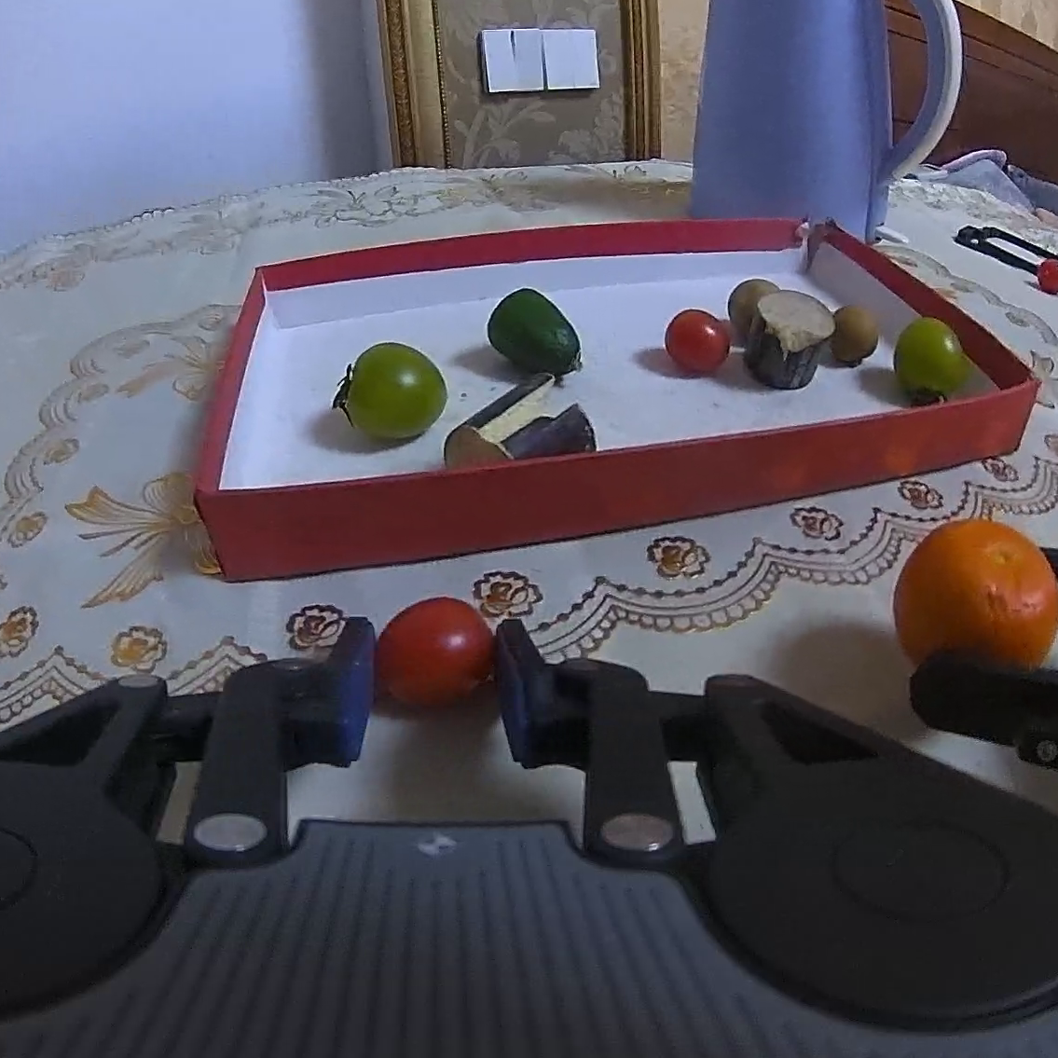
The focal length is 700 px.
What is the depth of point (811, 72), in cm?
34.8
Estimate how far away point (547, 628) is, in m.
0.18
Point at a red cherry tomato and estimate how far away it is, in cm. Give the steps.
Pixel: (435, 651)
Edge pixels: (434, 597), (434, 706)
Size in pixels = 706 - 597 = 109 px
True size ≈ 2.3 cm
Distance = focal length · true size / size in pixels = 700 · 2.3 / 109 = 14.8 cm
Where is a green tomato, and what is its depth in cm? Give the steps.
Pixel: (394, 394)
Edge pixels: (354, 363), (432, 425)
Size in pixels = √((432 - 354)² + (425 - 363)²) = 100 px
True size ≈ 3.5 cm
Distance = focal length · true size / size in pixels = 700 · 3.5 / 100 = 24.5 cm
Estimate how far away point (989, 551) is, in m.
0.12
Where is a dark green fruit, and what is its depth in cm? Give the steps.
Pixel: (529, 327)
Edge pixels: (499, 301), (570, 372)
Size in pixels = √((570 - 499)² + (372 - 301)²) = 100 px
True size ≈ 4.0 cm
Distance = focal length · true size / size in pixels = 700 · 4.0 / 100 = 28.0 cm
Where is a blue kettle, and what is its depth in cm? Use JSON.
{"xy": [792, 100], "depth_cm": 36.4}
